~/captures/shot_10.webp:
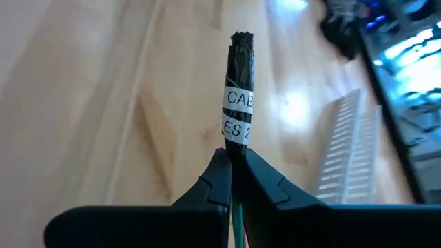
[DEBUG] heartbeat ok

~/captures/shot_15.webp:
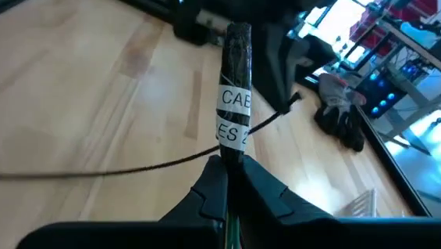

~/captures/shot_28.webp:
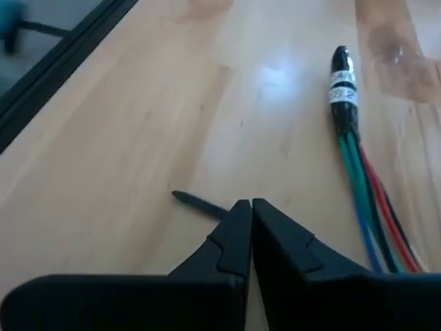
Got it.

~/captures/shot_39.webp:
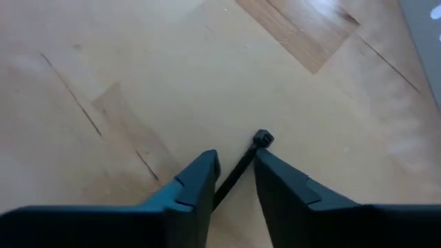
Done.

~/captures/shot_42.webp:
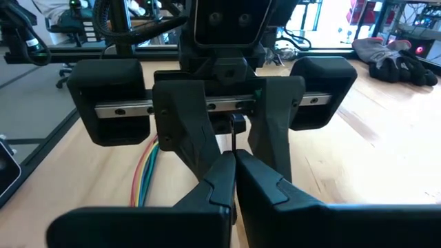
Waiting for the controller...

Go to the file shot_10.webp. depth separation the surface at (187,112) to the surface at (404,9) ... 91.4 inches.
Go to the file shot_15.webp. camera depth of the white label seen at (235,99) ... 3.6 inches.
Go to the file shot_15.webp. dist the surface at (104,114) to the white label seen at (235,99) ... 9.2 inches.
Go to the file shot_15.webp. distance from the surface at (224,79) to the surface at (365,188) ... 17.4 inches.
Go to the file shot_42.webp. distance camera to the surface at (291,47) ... 21.8 inches.
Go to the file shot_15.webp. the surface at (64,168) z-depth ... 8.7 inches.
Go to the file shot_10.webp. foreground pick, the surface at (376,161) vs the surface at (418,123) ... The surface at (376,161).
